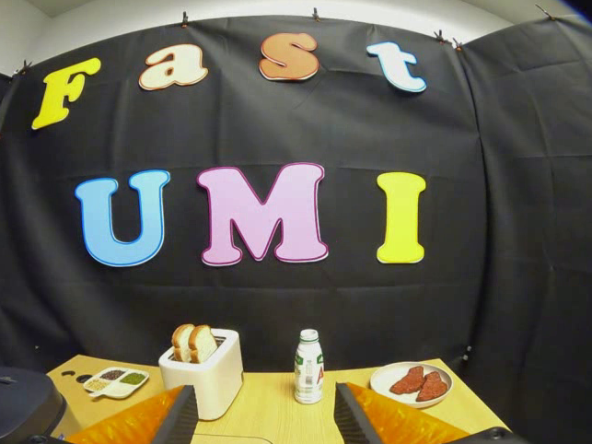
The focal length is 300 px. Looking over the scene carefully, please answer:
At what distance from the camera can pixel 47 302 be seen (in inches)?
27.48

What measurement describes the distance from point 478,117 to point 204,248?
3.815ft

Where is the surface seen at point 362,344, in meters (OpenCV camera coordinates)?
(0.220, 0.430, 0.843)

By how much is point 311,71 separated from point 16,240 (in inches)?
49.25

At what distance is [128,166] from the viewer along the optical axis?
78.8 cm

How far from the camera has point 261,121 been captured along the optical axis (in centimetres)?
84.7

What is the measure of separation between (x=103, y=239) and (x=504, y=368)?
1.404 m

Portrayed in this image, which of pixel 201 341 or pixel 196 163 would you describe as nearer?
pixel 201 341

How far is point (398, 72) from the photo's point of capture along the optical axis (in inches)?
36.89

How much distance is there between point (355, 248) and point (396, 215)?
180 millimetres

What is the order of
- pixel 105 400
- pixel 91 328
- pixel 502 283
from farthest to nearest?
pixel 502 283
pixel 91 328
pixel 105 400

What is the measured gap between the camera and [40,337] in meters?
0.672

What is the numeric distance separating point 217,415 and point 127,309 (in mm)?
490

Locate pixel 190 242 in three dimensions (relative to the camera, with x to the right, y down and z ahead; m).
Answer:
(-0.301, 0.063, 0.798)

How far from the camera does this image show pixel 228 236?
81.1 cm

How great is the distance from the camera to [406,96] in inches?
36.79

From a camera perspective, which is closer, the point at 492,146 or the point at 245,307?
the point at 245,307

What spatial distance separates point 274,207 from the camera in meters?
0.841

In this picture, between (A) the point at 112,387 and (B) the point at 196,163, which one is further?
(B) the point at 196,163

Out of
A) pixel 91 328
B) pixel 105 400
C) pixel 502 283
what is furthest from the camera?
pixel 502 283

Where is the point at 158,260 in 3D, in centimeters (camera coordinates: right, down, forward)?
(-39.7, 11.9, 78.2)

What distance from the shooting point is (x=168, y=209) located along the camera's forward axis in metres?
0.795

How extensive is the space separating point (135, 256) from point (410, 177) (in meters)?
0.899
